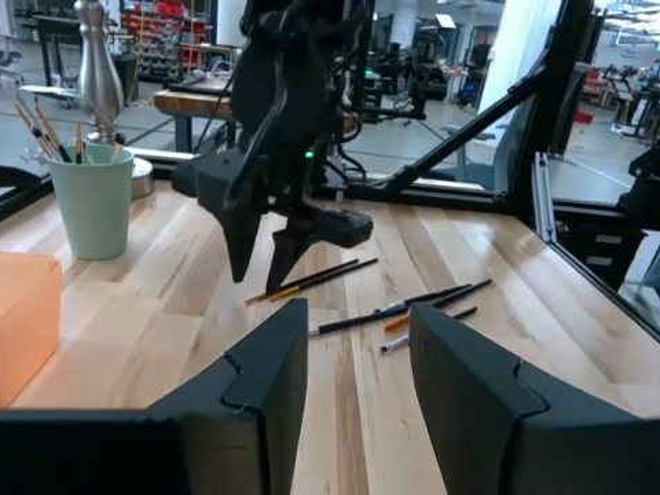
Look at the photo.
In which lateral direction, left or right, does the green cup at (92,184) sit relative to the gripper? left
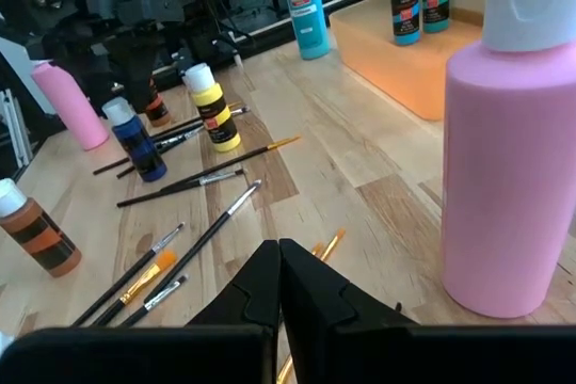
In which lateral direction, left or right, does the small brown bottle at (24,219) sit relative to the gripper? left
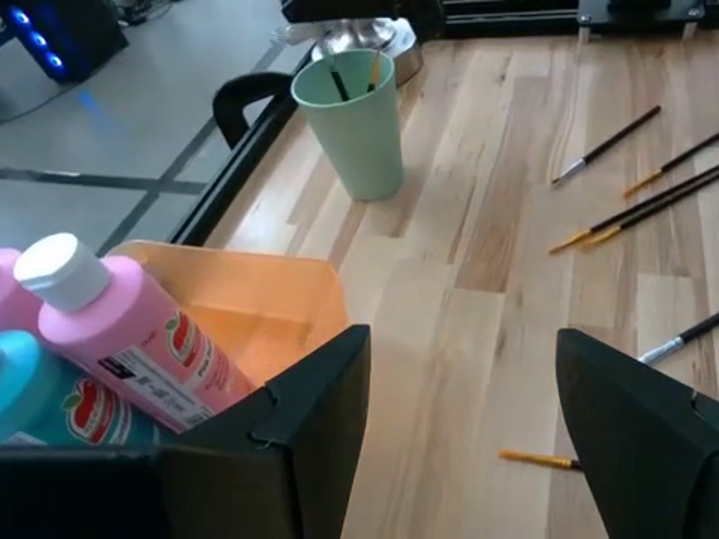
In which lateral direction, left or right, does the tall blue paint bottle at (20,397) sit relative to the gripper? left
